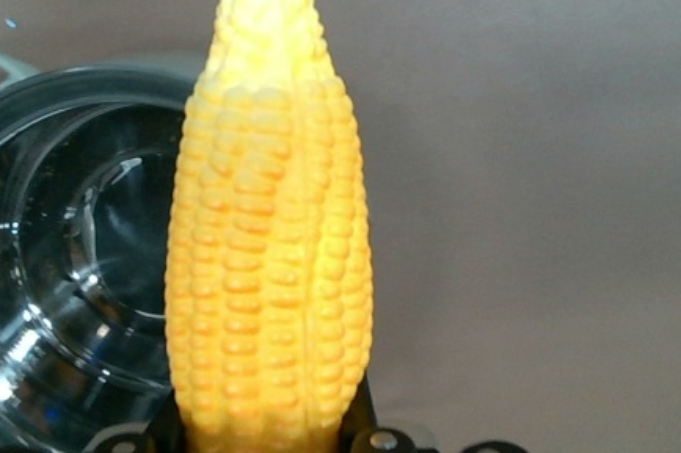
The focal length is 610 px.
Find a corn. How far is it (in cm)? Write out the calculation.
Location: (270, 276)
Opposite edges: (170, 238), (367, 238)
Size in the image = 367 - 170 = 197 px
Real size ≈ 3.9 cm
Distance = focal length · real size / size in the image = 610 · 3.9 / 197 = 12.1 cm
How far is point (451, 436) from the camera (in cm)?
46.3
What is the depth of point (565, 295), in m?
0.441
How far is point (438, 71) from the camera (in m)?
0.409
